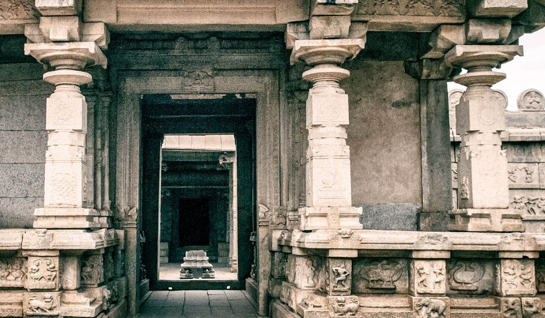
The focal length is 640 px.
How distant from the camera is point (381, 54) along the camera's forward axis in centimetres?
874

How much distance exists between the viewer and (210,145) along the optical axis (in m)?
16.3

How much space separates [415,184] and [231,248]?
928 centimetres

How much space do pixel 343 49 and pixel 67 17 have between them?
301 centimetres

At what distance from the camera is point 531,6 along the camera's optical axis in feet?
23.9

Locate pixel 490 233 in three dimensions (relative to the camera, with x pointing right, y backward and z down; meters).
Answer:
(2.23, -6.96, 0.77)

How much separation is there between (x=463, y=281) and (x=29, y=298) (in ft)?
14.6

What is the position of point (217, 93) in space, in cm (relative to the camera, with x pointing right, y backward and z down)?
(-76, -872, -90)

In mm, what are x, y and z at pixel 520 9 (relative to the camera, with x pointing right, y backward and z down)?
(2581, -7054, -1584)

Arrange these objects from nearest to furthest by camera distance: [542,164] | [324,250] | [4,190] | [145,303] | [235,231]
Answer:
[324,250], [4,190], [145,303], [542,164], [235,231]

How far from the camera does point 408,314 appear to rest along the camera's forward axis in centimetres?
667

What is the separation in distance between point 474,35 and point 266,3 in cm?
228

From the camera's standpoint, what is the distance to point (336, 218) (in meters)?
6.69

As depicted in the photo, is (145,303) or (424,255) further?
(145,303)

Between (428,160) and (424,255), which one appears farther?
(428,160)

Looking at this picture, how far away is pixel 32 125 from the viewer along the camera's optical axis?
8190mm

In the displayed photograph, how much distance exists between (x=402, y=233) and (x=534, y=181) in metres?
6.08

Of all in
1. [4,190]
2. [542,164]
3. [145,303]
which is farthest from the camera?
[542,164]

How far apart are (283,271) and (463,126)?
2776 mm

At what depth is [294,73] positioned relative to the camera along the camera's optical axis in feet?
28.0

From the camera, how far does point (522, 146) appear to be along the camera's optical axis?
11.8m

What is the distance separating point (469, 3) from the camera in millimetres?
7247

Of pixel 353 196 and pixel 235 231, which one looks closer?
pixel 353 196
